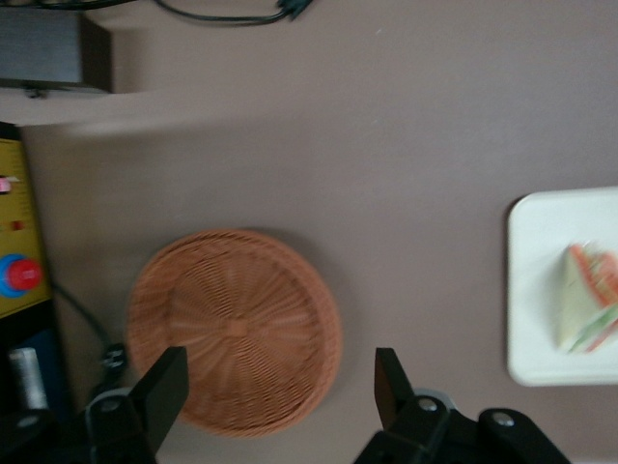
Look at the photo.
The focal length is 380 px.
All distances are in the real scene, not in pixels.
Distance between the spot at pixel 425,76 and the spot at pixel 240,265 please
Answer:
I'd say 0.348 metres.
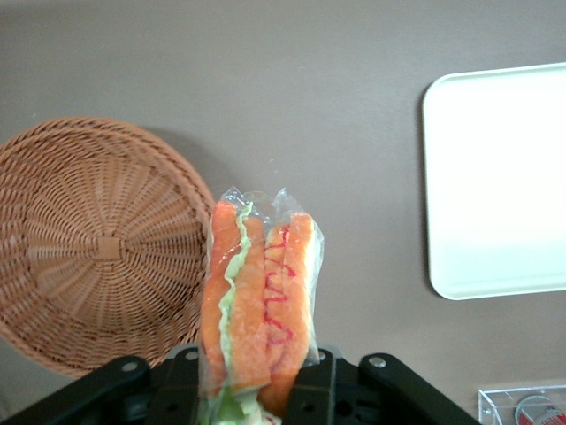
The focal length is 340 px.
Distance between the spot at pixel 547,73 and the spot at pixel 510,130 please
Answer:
I'd say 0.072 metres.
